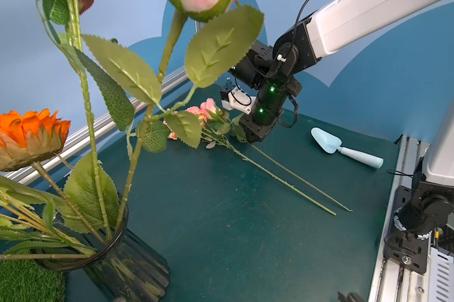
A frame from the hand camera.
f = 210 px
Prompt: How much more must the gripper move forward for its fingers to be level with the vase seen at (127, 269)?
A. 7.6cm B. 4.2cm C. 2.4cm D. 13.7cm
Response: D. 13.7cm

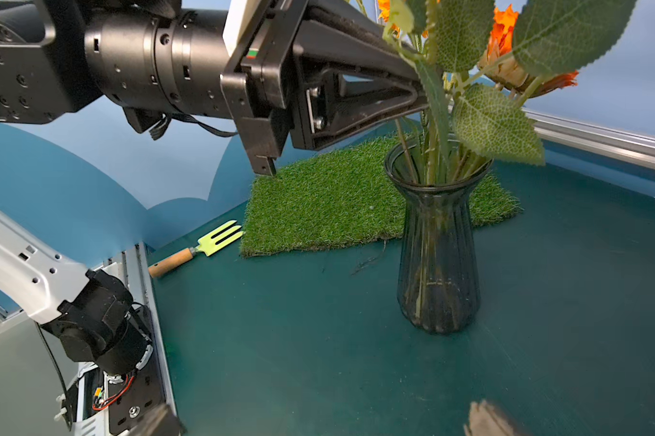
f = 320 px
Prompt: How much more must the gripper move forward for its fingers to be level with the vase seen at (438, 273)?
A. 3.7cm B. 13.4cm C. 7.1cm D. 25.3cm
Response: D. 25.3cm

